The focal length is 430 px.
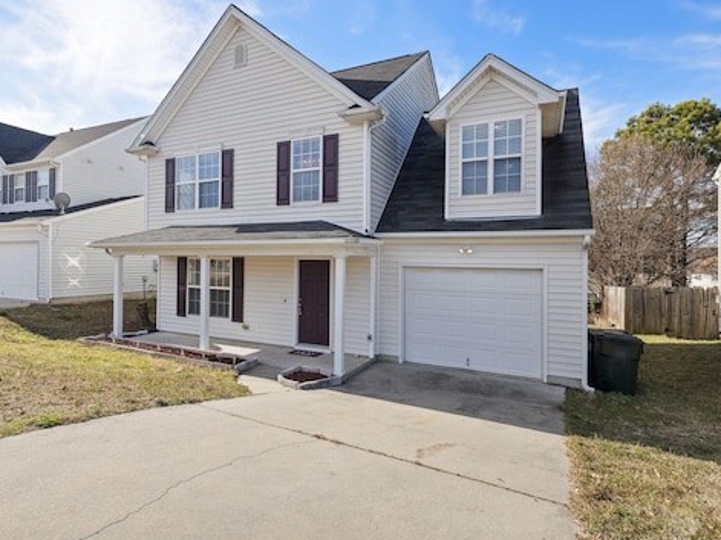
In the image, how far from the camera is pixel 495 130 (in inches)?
375

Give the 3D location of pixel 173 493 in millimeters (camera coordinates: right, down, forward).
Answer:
(-1785, 2122, 3944)

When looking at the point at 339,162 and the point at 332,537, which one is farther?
the point at 339,162

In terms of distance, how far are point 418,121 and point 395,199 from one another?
3.78 metres

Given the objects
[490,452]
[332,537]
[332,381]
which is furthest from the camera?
[332,381]

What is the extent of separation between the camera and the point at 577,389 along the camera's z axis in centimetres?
861

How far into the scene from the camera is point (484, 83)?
9.45 m

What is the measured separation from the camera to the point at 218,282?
12.2 meters

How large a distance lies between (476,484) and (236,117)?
10.5 m

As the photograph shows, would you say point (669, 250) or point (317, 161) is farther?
point (669, 250)

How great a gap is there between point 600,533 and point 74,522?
441 cm

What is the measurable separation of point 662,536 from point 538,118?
7666 mm

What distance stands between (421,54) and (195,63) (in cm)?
677

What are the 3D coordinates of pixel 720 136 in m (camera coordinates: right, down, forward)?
(19.15, -7.16, 24.42)

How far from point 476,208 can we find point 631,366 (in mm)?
4211

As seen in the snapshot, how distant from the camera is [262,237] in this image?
30.3 ft

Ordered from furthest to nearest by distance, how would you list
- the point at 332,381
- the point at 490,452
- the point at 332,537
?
the point at 332,381, the point at 490,452, the point at 332,537

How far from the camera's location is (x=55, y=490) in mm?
3846

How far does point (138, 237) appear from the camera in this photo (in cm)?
1124

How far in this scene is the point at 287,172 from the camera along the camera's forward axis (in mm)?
10914

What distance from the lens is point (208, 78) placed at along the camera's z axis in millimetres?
11798

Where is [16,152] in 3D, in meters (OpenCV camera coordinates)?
(-17.54, -6.00, 20.27)

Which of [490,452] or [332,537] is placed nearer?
[332,537]
